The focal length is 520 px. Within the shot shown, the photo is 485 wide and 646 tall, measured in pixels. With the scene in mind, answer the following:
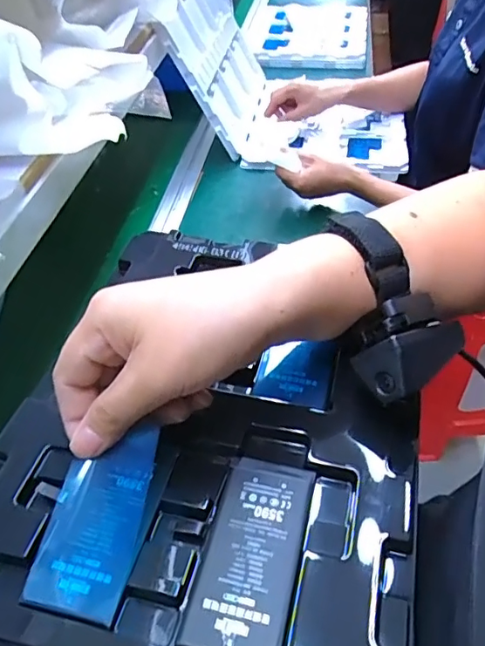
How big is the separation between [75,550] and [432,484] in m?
1.205

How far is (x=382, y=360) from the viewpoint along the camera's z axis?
0.260 m

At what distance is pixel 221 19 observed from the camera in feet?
3.023

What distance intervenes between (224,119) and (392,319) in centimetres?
68.7

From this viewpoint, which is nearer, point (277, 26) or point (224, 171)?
point (224, 171)

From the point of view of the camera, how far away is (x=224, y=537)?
259mm

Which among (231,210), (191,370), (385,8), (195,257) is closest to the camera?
(191,370)

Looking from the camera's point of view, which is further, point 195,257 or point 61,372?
point 195,257

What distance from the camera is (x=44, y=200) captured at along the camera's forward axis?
50.4 centimetres

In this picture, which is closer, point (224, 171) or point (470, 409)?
point (224, 171)

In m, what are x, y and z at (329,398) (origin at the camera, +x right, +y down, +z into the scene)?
(0.051, 0.044, 0.303)

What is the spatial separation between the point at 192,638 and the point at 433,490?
118.6cm

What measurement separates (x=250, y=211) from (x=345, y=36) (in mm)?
736

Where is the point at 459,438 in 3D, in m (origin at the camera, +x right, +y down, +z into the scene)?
(0.531, 0.282, 1.256)

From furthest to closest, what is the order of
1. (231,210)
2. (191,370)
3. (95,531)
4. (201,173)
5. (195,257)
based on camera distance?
(201,173), (231,210), (195,257), (95,531), (191,370)

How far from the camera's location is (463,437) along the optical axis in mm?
1246

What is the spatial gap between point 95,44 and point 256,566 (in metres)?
0.575

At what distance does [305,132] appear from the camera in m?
0.922

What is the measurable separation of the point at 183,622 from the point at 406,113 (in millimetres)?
920

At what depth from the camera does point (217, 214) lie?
77.6cm

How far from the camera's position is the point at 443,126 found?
2.412 feet

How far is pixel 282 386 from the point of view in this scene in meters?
0.314

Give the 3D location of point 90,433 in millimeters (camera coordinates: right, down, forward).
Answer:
(-72, 52, 260)
